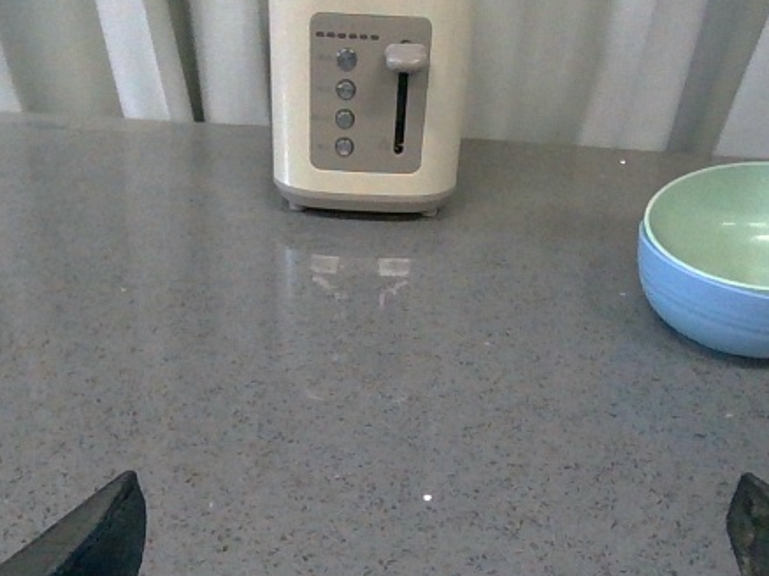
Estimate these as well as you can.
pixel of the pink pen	can't see any pink pen
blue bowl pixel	x=745, y=308
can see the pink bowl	0
